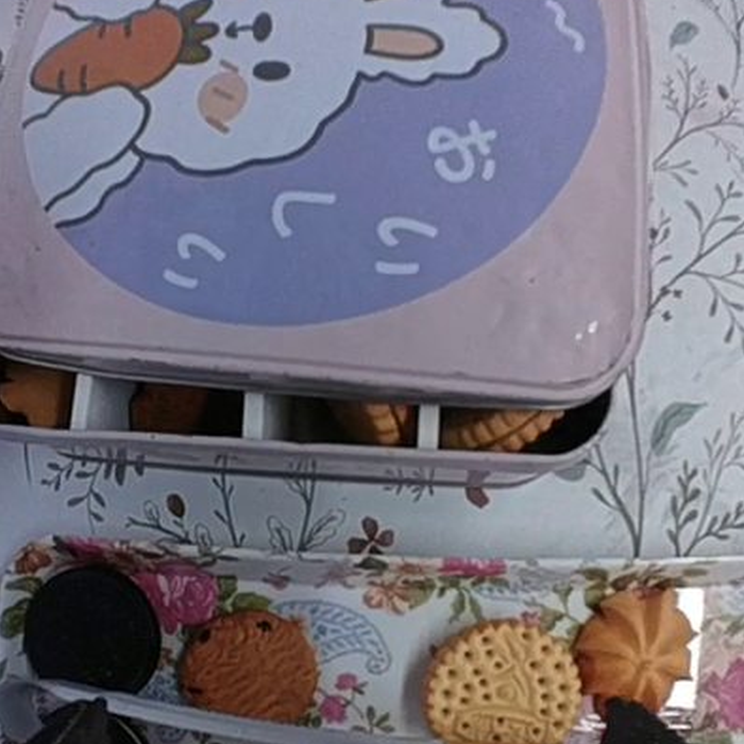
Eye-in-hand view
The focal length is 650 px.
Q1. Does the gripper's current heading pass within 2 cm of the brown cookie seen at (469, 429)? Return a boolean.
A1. false

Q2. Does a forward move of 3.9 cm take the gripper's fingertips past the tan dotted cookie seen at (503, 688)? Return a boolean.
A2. false

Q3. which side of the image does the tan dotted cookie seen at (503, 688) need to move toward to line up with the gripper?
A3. left

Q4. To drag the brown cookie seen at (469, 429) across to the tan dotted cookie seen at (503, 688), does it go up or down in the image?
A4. down

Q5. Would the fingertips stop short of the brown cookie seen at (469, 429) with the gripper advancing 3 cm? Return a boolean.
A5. true

